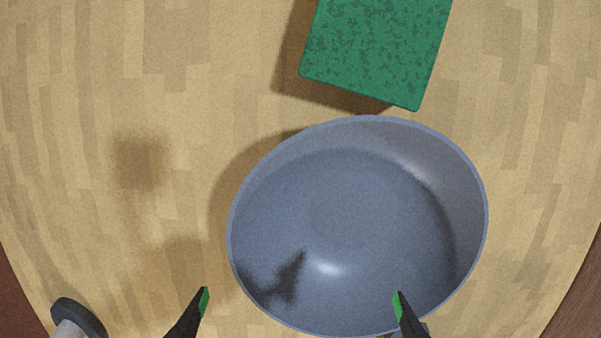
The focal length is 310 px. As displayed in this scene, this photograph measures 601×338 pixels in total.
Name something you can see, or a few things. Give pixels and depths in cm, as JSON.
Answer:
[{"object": "sponge", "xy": [377, 42], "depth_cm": 15.1}, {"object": "bowl", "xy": [356, 226], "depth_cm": 22.9}]

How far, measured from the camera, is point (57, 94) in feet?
0.662

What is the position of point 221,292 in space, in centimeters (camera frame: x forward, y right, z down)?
(26.4, -7.5, 11.5)

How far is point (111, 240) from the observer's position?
25.0cm

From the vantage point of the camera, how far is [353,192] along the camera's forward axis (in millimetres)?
219

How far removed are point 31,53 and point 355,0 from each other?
277mm

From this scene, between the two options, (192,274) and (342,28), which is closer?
(342,28)

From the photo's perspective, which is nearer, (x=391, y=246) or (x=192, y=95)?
(x=192, y=95)

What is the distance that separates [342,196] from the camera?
221mm

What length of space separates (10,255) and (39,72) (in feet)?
0.911

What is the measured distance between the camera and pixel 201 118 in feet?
0.682

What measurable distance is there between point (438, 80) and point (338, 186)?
0.342 ft

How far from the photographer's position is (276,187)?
0.203 metres

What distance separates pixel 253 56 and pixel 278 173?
79 millimetres

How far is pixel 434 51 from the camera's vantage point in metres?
0.151

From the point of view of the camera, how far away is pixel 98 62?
0.193 metres

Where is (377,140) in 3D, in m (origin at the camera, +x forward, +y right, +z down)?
(0.190, 0.049, -0.018)

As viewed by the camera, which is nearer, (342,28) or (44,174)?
(342,28)
